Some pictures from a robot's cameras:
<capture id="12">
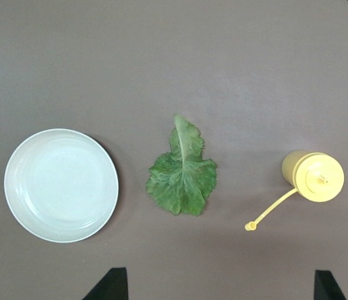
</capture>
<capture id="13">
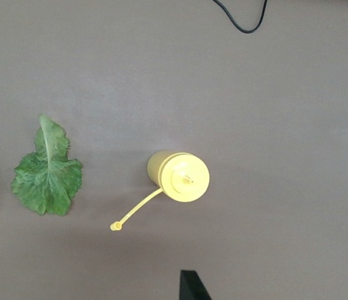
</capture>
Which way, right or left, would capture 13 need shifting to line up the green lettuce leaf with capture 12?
Right
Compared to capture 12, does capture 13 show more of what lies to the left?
No
